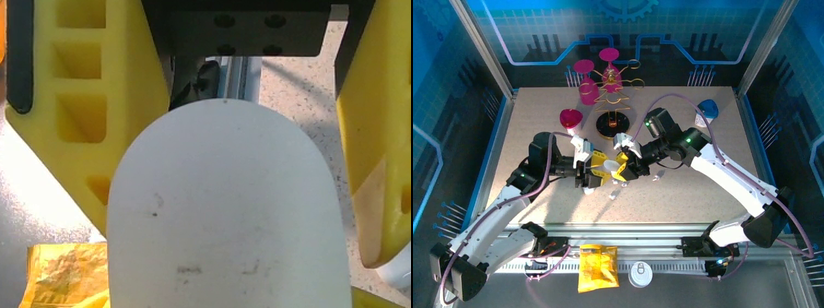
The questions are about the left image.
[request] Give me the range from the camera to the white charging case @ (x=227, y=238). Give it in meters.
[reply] 0.069 meters
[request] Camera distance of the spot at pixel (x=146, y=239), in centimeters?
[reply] 7.0 centimeters
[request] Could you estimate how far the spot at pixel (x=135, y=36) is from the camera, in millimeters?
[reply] 96 millimeters
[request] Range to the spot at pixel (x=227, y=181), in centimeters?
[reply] 7.0 centimeters
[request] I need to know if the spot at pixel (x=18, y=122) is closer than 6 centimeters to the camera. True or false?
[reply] false
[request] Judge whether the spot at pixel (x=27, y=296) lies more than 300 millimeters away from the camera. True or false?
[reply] true
